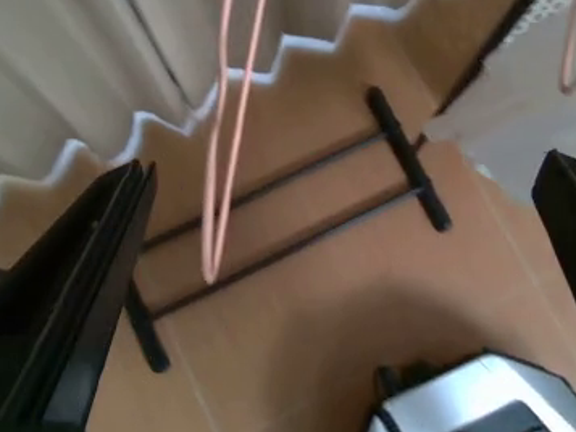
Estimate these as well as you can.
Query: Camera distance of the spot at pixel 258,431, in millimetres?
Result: Roughly 1212 millimetres.
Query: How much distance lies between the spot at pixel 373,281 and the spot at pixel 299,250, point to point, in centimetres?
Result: I get 19.4 centimetres.
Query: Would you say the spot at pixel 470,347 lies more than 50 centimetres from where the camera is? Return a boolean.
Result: true
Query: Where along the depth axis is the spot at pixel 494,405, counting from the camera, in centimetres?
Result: Its depth is about 98.4 centimetres.
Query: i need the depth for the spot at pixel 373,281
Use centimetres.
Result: Roughly 127.7 centimetres from the viewpoint.
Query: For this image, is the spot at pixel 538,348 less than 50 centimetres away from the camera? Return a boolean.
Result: false
